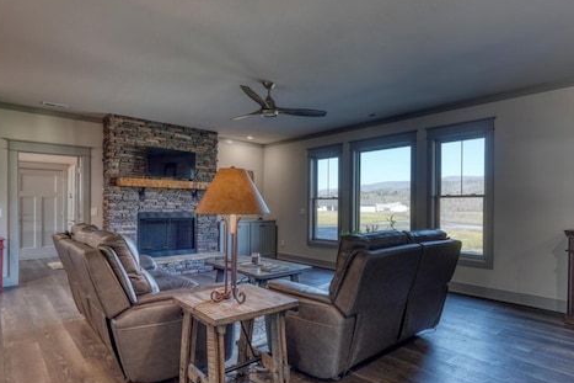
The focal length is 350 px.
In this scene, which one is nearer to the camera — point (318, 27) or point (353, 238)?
point (353, 238)

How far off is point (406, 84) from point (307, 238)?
13.0ft

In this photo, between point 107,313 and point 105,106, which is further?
point 105,106

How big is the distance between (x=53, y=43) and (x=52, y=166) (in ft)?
21.4

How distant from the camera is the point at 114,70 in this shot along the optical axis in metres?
4.12

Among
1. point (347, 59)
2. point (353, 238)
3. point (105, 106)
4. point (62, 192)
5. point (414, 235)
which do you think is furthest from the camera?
point (62, 192)

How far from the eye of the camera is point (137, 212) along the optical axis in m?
6.43

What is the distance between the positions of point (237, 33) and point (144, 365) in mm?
2669

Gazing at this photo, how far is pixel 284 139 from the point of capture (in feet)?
25.8

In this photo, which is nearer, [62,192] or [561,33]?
[561,33]

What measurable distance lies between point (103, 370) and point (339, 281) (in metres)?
1.92

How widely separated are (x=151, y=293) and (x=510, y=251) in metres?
4.20

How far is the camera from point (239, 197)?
7.08 feet

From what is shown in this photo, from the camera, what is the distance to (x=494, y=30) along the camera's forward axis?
2820 mm

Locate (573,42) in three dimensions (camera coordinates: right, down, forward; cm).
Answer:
(255, -132, 296)

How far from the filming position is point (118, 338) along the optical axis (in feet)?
7.82

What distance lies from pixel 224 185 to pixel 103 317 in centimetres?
135

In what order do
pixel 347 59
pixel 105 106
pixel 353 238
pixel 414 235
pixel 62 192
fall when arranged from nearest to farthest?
pixel 353 238
pixel 414 235
pixel 347 59
pixel 105 106
pixel 62 192

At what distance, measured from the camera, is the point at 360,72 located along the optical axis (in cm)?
386

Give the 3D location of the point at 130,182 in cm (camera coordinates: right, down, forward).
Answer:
(-259, -13, 620)

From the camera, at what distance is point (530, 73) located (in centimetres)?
368

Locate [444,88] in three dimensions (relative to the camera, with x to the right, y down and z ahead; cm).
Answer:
(196, -127, 425)

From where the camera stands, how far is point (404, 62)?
3.55 meters
